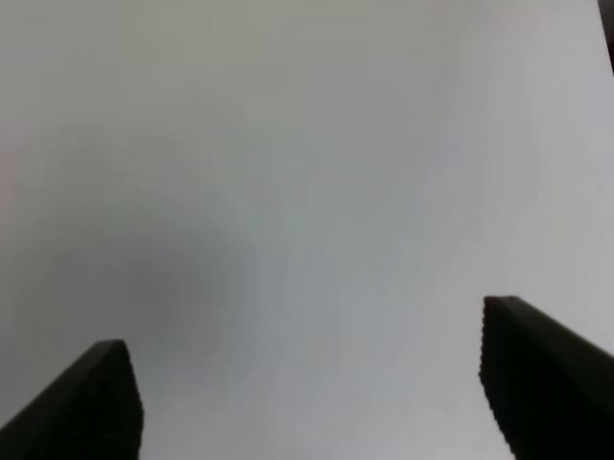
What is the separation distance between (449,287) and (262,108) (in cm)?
18.2

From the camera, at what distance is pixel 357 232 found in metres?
0.397

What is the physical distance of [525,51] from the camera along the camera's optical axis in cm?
45.1

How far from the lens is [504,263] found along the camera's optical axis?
1.298 feet

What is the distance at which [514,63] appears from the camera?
447mm

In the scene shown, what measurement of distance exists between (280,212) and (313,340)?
0.294ft

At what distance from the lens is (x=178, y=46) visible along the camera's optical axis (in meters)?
0.433

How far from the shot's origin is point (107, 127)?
0.409 meters

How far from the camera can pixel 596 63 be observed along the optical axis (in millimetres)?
452

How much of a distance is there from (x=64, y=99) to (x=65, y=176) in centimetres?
5.9

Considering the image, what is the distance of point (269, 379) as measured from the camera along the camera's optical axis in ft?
1.190

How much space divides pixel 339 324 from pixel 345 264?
0.041 m

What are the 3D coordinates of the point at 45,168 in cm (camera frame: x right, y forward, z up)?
(-17.8, 39.7, 4.2)

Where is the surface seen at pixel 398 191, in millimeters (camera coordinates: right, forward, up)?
(63, 408, 28)

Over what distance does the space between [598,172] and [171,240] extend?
0.303m

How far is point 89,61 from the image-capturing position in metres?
0.424

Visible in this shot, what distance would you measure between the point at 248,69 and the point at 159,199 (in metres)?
0.119

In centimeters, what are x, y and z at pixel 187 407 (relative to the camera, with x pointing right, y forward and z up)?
(-7.4, 35.7, -10.7)
